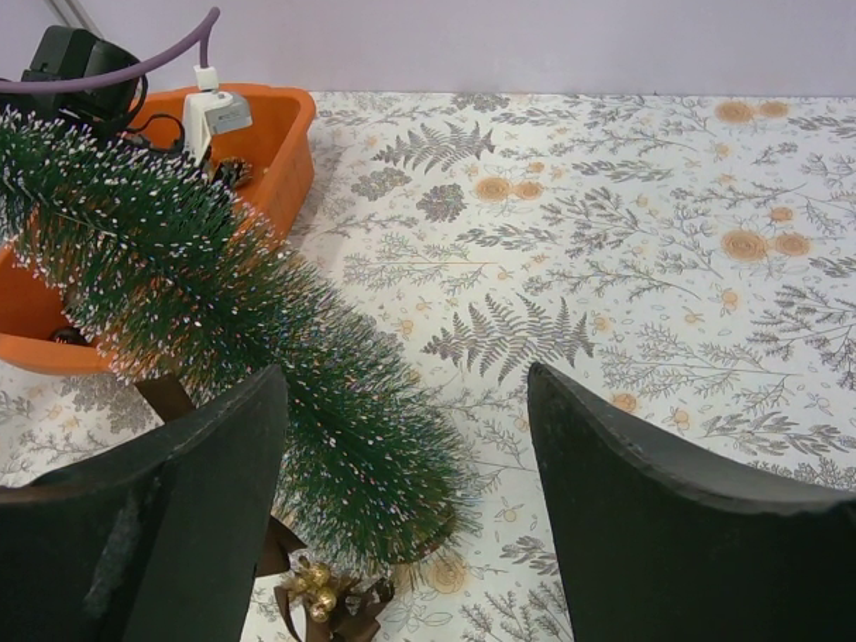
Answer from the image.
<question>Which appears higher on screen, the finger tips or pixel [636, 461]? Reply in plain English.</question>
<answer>In the photo, the finger tips appear higher than pixel [636, 461].</answer>
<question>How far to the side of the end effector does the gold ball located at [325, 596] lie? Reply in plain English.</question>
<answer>Just about 2.0 in left.</answer>
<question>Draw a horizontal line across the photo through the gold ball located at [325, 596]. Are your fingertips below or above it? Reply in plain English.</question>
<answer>In the photo, the fingertips are above the gold ball located at [325, 596].</answer>
